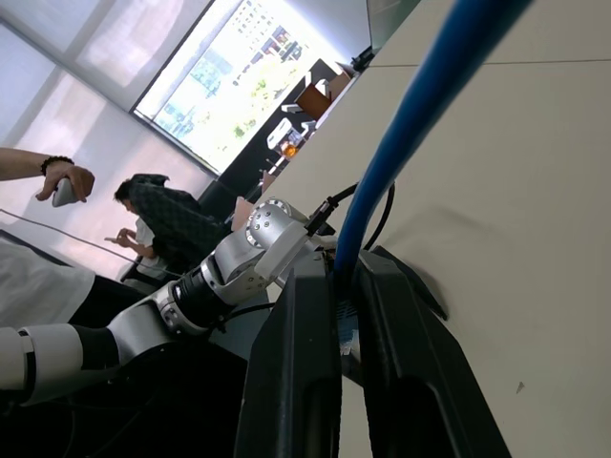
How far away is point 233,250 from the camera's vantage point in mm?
329

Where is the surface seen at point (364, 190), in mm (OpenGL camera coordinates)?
(11, 7, -66)

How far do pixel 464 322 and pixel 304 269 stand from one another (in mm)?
207

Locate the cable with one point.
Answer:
[420, 104]

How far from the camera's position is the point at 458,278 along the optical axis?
27.5 centimetres

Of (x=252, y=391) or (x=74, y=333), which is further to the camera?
(x=74, y=333)

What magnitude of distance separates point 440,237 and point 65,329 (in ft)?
1.09

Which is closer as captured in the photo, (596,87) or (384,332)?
(384,332)

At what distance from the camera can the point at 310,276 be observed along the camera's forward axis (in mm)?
77

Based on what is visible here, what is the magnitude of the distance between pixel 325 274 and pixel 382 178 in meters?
0.02

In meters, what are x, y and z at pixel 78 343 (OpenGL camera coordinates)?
(-0.191, -0.099, -0.321)

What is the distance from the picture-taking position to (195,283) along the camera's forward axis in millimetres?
353

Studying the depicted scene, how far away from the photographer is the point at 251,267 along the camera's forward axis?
12.62 inches

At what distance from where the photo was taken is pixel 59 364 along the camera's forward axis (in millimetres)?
305

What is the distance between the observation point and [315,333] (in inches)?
2.48

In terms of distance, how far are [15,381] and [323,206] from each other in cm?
27.2

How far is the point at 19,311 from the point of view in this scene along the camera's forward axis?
737 mm
